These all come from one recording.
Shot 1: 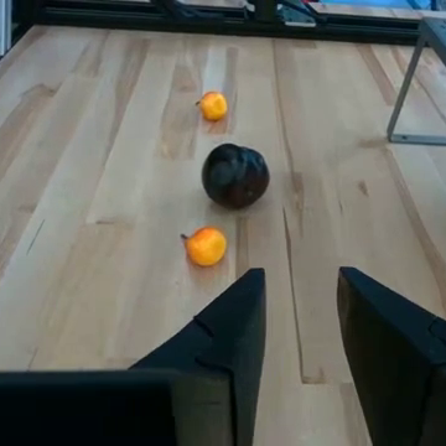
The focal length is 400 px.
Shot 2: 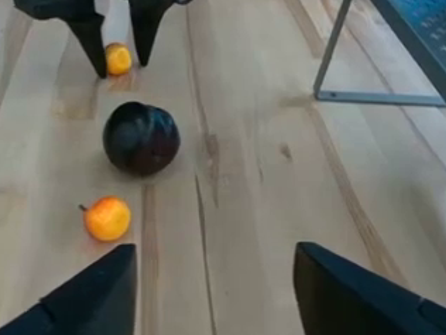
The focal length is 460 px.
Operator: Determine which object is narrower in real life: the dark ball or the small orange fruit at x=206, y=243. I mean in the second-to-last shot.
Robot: small orange fruit
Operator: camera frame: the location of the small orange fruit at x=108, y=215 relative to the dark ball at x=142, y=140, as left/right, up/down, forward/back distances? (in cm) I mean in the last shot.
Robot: 2.2 left; 5.4 down; 2.7 back
